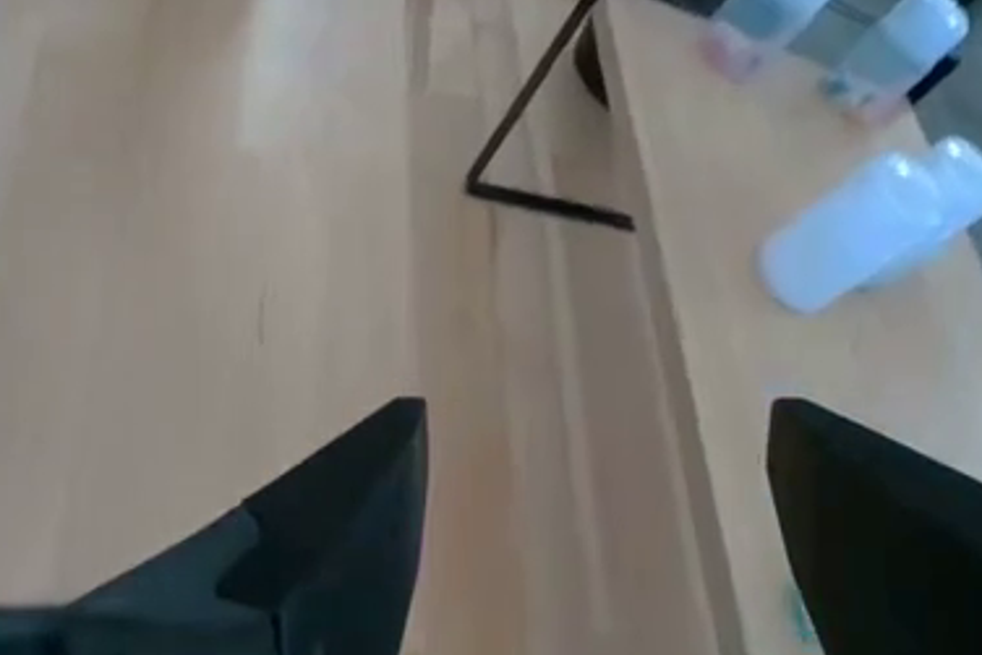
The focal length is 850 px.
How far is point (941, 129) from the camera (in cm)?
268.7
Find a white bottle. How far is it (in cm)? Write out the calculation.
Location: (871, 217)
Edge pixels: (774, 293), (928, 176)
Span in the image = √((928 − 774)² + (293 − 176)²) = 193 px
Real span ≈ 6.6 cm
Distance from the camera = focal length × real span / span in the image = 850 × 6.6 / 193 = 29.1 cm
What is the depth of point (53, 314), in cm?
34.6
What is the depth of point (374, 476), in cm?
8.4
